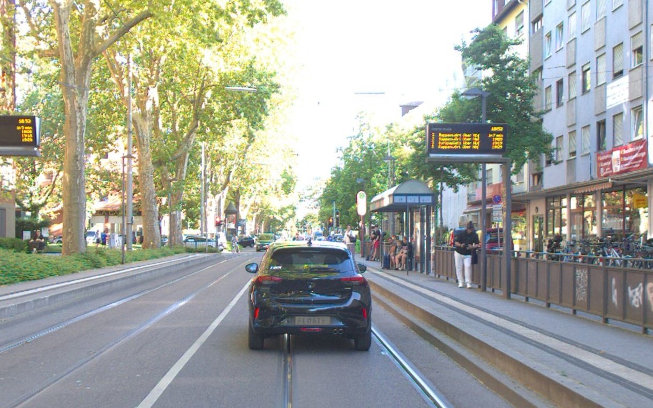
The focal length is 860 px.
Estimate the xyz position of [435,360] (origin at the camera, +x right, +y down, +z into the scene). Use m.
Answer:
(1.34, 1.85, 10.67)

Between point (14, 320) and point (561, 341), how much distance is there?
898cm

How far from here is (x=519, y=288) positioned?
17860 mm

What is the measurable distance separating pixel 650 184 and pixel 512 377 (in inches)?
1063

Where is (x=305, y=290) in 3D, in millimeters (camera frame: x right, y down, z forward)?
(-271, 1057, 11057)

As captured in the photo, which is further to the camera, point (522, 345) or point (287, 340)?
point (287, 340)

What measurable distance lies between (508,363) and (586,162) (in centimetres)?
3334

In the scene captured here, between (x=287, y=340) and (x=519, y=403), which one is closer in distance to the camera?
(x=519, y=403)

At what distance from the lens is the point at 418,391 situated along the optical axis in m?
8.71

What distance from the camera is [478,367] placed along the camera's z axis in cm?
961

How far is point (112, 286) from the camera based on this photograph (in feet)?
75.9

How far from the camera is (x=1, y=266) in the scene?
22.0m

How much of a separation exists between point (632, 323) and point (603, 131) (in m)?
28.2

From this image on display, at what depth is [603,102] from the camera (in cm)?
3845

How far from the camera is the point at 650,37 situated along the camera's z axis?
3364 centimetres

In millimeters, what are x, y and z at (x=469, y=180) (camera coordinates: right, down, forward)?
(9305, -1460, 56637)

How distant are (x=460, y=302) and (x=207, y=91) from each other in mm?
41850

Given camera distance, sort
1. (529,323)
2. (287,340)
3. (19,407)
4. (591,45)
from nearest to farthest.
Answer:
(19,407)
(287,340)
(529,323)
(591,45)

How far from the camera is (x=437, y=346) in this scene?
11.9 meters

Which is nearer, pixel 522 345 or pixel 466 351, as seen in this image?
pixel 522 345

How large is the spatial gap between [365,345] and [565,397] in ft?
14.6

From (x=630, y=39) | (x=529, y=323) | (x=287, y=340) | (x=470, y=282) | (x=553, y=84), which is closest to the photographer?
(x=287, y=340)

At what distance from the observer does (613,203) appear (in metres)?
37.5
